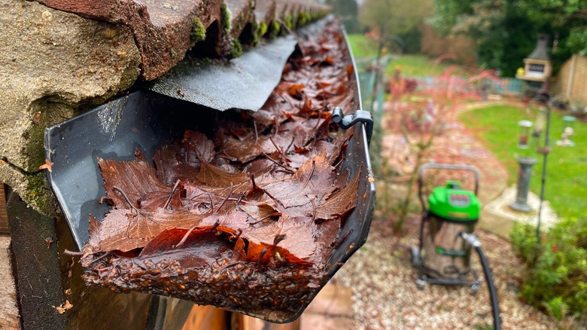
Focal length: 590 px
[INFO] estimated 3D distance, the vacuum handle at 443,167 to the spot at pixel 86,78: 2.97 m
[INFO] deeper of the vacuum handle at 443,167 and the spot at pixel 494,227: the spot at pixel 494,227
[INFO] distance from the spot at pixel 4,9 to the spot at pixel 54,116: 0.31 m
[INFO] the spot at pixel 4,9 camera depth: 1.57 m
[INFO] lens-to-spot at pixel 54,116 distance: 1.58 m
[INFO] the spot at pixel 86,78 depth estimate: 1.58 m
